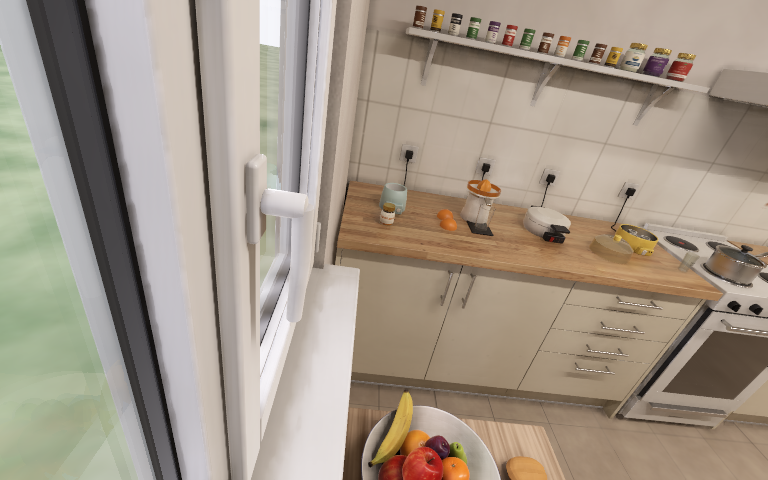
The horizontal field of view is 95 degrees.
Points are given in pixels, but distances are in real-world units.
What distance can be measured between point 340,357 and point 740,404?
2.331m

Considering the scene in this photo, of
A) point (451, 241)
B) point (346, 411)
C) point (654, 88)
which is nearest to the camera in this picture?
point (346, 411)

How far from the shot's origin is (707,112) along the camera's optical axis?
67.11 inches

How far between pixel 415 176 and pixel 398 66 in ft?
1.723

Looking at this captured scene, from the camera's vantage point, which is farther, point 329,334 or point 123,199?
point 329,334

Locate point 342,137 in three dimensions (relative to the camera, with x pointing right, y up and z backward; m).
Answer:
(-0.114, 0.282, -0.975)

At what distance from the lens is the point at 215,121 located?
225 millimetres

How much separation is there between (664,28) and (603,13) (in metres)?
0.287

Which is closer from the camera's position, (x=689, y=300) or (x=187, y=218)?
(x=187, y=218)

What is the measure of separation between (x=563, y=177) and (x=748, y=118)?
878mm

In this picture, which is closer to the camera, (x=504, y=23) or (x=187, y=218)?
(x=187, y=218)

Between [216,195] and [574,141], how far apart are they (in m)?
1.910

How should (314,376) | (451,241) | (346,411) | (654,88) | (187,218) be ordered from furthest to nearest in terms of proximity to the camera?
1. (654,88)
2. (451,241)
3. (314,376)
4. (346,411)
5. (187,218)

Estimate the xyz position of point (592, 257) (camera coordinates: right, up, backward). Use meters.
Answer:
(0.911, -0.076, -1.551)

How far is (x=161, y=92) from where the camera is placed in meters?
0.183

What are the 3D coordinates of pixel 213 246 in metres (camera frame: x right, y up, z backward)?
(-0.135, -0.005, -0.281)

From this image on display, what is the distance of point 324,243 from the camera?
926mm

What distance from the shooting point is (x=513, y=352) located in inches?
66.12

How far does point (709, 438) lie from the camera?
194.5cm

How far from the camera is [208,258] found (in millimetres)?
274

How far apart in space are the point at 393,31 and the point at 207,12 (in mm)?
1545

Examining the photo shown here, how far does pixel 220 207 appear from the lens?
25.5 cm

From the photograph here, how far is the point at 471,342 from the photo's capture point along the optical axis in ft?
5.393
